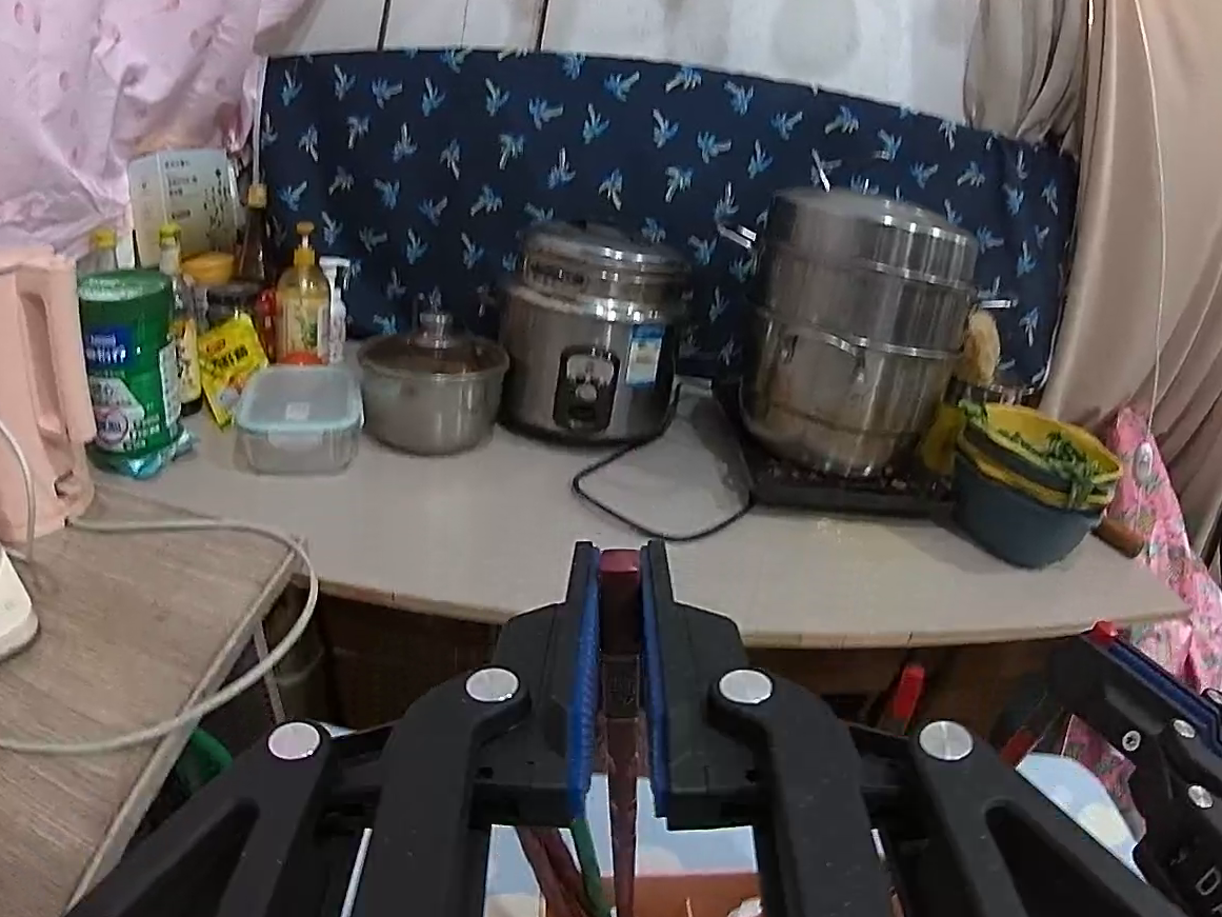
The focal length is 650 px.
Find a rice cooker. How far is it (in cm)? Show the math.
Location: (593, 351)
Edges: (502, 325), (675, 347)
Span in the image = √((675 − 502)² + (347 − 325)²) = 174 px
Real span ≈ 22.2 cm
Distance = focal length × real span / span in the image = 650 × 22.2 / 174 = 82.9 cm
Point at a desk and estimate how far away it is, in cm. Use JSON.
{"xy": [461, 540], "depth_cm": 60.3}
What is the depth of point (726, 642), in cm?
9.0
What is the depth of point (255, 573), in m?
0.449
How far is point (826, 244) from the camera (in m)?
0.679
